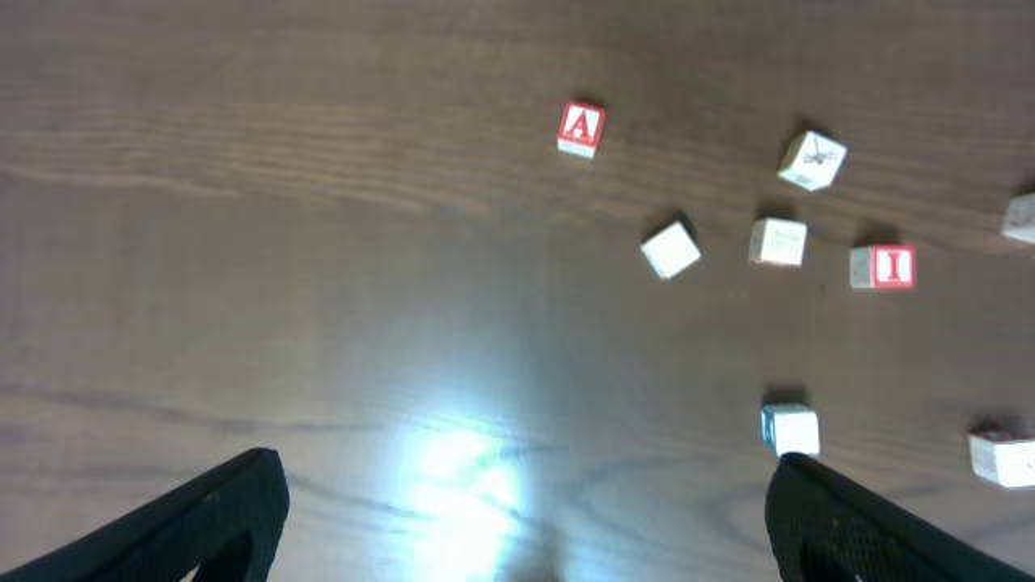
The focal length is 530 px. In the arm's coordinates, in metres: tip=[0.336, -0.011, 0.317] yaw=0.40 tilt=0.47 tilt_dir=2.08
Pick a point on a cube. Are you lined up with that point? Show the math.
Cube: pixel (778, 235)
Where the gripper would land: (541, 340)
Offset right in the image ≈ 0.172 m
Offset up in the image ≈ 0.081 m
Image right, in the arm's axes = (cos(yaw), sin(yaw)) = (cos(0.40), sin(0.40)) = (0.921, 0.389)
Image up, in the arm's axes = (-sin(yaw), cos(yaw)) = (-0.389, 0.921)
Move = offset right × image right + offset up × image up = 0.172 × (0.921, 0.389) + 0.081 × (-0.389, 0.921) = (0.127, 0.142) m
Target = tip + move = (0.336, -0.011) + (0.127, 0.142) = (0.463, 0.131) m
Length of the move = √(0.127² + 0.142²) = 0.191 m
Lined up (within 0.02 m)? 0.191 ≥ 0.02, so no
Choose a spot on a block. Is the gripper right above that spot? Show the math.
Block: pixel (814, 159)
Where the gripper would land: (541, 340)
Offset right in the image ≈ 0.197 m
Offset up in the image ≈ 0.137 m
Image right, in the arm's axes = (cos(yaw), sin(yaw)) = (cos(0.40), sin(0.40)) = (0.921, 0.389)
Image up, in the arm's axes = (-sin(yaw), cos(yaw)) = (-0.389, 0.921)
Move = offset right × image right + offset up × image up = 0.197 × (0.921, 0.389) + 0.137 × (-0.389, 0.921) = (0.128, 0.203) m
Target = tip + move = (0.336, -0.011) + (0.128, 0.203) = (0.464, 0.192) m
Length of the move = √(0.128² + 0.203²) = 0.240 m
Lined up (within 0.02 m)? 0.240 ≥ 0.02, so no
